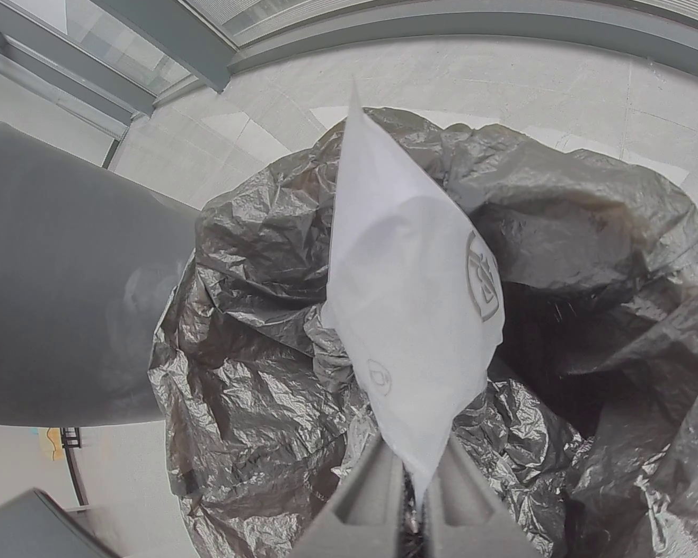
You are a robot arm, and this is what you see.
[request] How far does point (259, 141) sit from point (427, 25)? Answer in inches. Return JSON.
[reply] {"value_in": 15.2}
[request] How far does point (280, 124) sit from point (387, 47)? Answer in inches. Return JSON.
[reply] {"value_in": 9.8}
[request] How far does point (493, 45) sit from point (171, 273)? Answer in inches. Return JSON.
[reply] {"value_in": 19.7}
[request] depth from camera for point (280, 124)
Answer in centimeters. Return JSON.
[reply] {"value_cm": 50.4}
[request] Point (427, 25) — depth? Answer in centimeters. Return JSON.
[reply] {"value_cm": 34.0}
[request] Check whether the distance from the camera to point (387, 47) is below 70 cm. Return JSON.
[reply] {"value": true}
